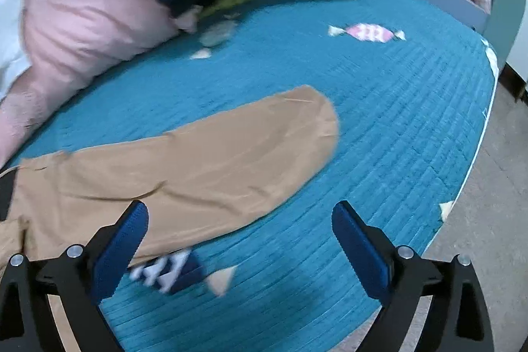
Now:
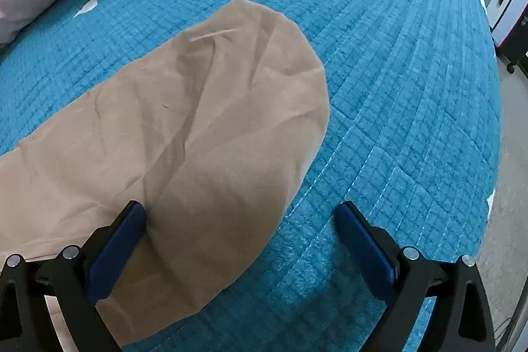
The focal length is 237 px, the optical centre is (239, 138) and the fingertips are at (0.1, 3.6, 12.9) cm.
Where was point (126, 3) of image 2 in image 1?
[231, 61]
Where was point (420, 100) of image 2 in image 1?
[396, 141]
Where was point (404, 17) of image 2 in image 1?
[405, 88]
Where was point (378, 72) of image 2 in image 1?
[373, 124]
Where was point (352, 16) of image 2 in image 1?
[367, 90]
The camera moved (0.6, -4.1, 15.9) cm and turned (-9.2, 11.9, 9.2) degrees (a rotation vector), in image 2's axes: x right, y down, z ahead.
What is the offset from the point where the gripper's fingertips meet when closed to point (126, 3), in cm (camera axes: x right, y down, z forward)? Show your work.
Same point in image 1: (231, 61)
Lens distortion: too large to triangulate
Estimated depth ≈ 21.8 cm
Right of the camera ≈ -13.1 cm
Down from the camera ≈ -15.6 cm
From the fingertips = (right, down, depth) − fingertips = (-13.1, -15.6, 21.8) − (0.1, 3.6, 12.9) = (-13.2, -19.2, 8.9) cm
Between the fingers? no
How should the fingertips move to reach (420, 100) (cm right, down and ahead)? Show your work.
Same point in image 1: (396, 141)
Lens distortion: large, but it mostly cancels out here
With the camera's turn undone = (396, 141) rotated by (9.2, -11.9, -9.2) degrees = (331, 85)
Shift in x = 331 − 420 = -89 px
Pixels from centre = 331 − 239 = 92 px
Depth = (focal length × move right − pixels from centre × move ahead) ÷ shift = (237 × 0.6 − 92 × 15.9) ÷ (-89) = (142.2 − 1462.8) ÷ (-89) = -1320.6 ÷ (-89) = 14.8 cm
Right of the camera ≈ 14.5 cm
Down from the camera ≈ -3.0 cm
From the fingertips = (right, down, depth) − fingertips = (14.5, -3.0, 14.8) − (0.1, 3.6, 12.9) = (14.4, -6.6, 1.9) cm
Between the fingers? no
